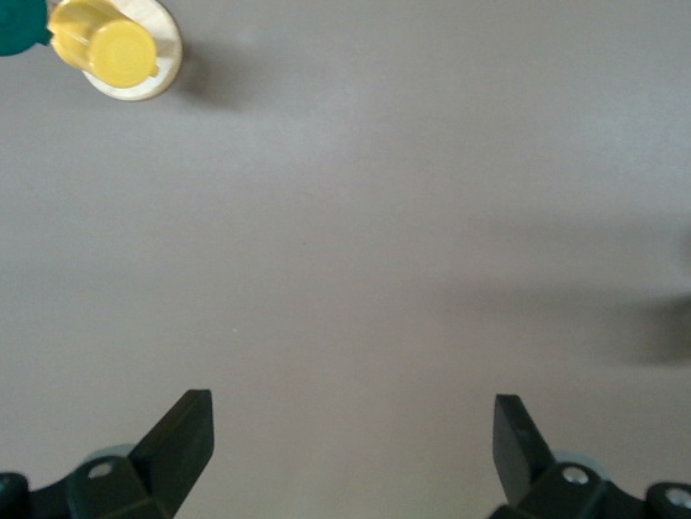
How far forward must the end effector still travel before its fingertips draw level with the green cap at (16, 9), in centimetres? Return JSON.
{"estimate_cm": 19.0}

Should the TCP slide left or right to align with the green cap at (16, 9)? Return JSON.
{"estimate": "left"}

